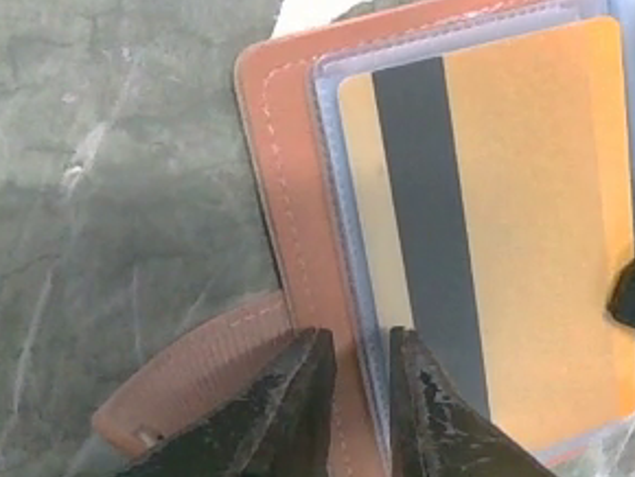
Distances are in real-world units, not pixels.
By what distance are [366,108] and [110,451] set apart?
7.2 cm

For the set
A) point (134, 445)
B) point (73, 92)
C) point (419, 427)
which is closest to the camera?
point (419, 427)

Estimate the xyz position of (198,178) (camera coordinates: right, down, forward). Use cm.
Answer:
(-1.9, -0.9, 13.8)

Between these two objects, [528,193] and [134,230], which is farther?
[528,193]

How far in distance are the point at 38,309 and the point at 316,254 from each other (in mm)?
46

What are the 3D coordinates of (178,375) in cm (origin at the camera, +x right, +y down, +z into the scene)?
(-2.3, 2.3, 14.6)

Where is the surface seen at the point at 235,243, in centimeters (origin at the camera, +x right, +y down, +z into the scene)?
(-1.3, 0.1, 14.4)

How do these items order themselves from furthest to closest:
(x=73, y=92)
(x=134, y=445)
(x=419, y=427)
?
1. (x=134, y=445)
2. (x=73, y=92)
3. (x=419, y=427)

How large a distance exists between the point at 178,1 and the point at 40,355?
0.189 feet

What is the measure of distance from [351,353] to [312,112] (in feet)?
0.152

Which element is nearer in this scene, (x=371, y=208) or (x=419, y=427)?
(x=419, y=427)

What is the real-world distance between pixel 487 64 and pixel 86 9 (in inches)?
2.73

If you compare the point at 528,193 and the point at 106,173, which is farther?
the point at 528,193

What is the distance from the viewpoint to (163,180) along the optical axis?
0.135m

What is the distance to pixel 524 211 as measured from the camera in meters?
0.163

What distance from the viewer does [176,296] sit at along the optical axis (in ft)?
0.466

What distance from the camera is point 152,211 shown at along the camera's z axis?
0.446 ft

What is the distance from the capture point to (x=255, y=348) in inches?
5.96

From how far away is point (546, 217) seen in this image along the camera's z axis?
0.543 ft

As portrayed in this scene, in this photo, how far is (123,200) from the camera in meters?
0.133

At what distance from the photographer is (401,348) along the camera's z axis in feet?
0.420

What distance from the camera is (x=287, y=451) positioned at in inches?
3.69
